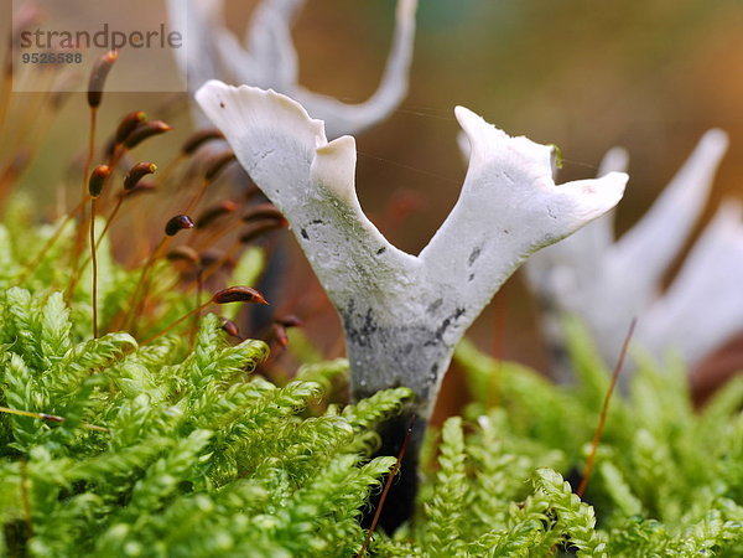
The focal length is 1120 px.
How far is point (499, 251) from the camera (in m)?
0.05
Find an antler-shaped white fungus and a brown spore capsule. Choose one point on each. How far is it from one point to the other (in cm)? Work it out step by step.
Antler-shaped white fungus: at (385, 275), depth ~ 5.3 cm
Brown spore capsule: at (238, 295), depth ~ 5.3 cm
Gap in the image plane ~ 0.7 cm
Depth gap = 5.3 - 5.3 = 0.0 cm
Straight-line distance = sqrt(gap in the image plane**2 + depth gap**2) = sqrt(0.7**2 + 0.0**2) = 0.7 cm
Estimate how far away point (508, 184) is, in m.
0.05
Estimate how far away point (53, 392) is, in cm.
5.1
